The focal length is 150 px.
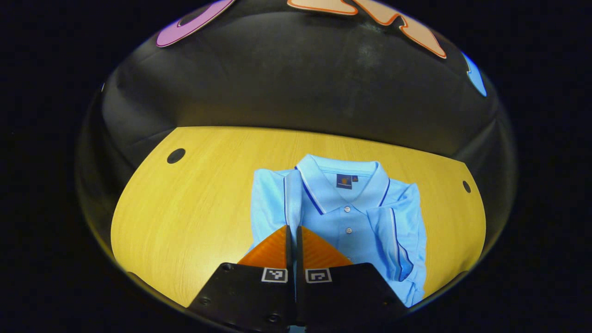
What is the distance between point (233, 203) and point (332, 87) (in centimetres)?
27.0

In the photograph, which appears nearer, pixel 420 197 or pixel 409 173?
pixel 420 197

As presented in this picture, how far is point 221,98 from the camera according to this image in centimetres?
25.4

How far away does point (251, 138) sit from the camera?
0.305m

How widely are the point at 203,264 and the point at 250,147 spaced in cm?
25.4

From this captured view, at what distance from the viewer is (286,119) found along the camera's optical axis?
295mm

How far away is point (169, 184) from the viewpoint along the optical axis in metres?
0.213

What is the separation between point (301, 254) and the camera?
9.2 cm

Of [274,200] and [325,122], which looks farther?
[325,122]

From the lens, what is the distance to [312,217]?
18.7 cm

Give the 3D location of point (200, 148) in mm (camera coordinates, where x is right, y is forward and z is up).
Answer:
(-216, 284, 55)

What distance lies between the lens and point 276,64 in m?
0.188

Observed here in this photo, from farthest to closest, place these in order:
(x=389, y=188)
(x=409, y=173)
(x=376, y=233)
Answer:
(x=409, y=173) → (x=389, y=188) → (x=376, y=233)

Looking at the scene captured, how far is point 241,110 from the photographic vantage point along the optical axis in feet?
0.932

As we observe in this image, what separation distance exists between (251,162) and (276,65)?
20.1 centimetres

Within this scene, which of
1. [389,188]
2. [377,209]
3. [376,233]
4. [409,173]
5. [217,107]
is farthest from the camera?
[217,107]

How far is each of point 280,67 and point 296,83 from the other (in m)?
0.046

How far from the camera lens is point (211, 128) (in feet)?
1.105

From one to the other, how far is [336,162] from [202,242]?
0.845 ft

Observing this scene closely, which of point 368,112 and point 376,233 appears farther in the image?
point 368,112

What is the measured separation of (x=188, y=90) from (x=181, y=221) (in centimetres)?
31.0

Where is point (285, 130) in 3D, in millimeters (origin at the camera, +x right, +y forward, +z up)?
(-23, 322, 100)

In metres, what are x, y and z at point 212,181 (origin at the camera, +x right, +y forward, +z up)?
(-0.144, 0.224, -0.023)
